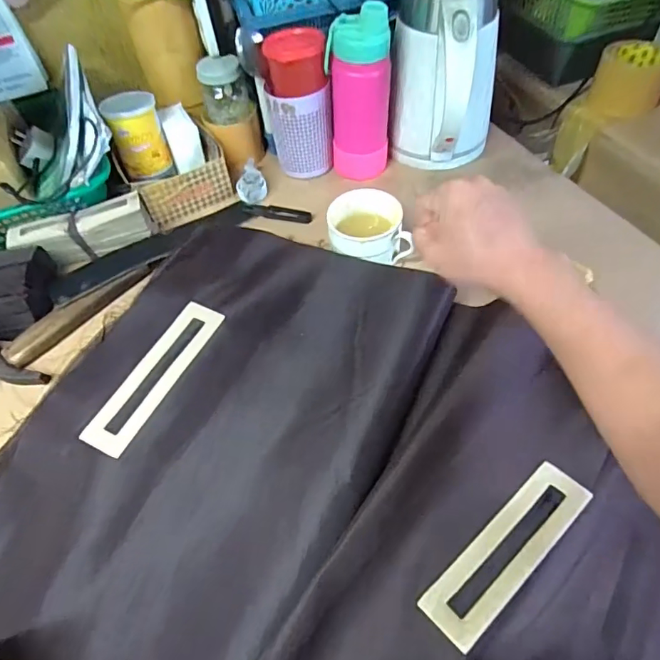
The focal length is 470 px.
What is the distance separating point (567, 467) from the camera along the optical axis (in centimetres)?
39.1

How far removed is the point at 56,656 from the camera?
0.325m

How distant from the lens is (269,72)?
1.958ft

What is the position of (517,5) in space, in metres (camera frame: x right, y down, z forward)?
(0.335, -0.581, 0.840)

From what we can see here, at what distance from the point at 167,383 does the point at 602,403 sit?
34.5 centimetres

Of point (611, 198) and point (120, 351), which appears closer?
point (120, 351)

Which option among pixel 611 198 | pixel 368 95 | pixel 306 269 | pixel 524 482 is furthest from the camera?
pixel 611 198

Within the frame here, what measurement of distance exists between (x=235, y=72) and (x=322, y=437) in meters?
0.502

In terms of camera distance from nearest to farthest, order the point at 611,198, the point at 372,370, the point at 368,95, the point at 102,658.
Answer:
1. the point at 102,658
2. the point at 372,370
3. the point at 368,95
4. the point at 611,198

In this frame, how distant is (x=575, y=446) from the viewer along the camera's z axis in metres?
0.402

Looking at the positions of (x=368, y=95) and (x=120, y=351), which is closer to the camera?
(x=120, y=351)

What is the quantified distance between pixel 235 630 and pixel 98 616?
10.2 cm

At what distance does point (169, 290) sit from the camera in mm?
485

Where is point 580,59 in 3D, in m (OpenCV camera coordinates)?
(0.418, -0.451, 0.783)

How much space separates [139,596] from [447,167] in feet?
2.040

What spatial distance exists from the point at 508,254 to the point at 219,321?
0.273 metres

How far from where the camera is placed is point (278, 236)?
0.577 m

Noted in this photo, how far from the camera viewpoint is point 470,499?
378 mm

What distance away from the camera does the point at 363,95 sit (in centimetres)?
59.5

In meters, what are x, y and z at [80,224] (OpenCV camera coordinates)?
(-0.308, -0.131, 0.579)

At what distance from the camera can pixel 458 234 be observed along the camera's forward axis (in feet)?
1.151

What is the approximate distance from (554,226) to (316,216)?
0.977 feet

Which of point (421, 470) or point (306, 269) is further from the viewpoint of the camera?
point (306, 269)
